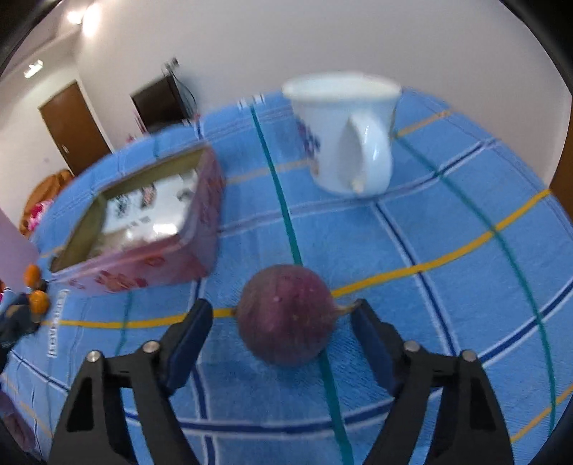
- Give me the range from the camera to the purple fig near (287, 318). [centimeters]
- 10 centimeters
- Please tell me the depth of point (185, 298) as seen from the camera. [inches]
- 6 inches
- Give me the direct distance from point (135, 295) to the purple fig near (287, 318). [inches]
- 6 inches
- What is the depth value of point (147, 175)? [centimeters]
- 24 centimeters
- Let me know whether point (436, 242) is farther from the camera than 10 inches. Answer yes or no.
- No
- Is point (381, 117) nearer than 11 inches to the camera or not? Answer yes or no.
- Yes
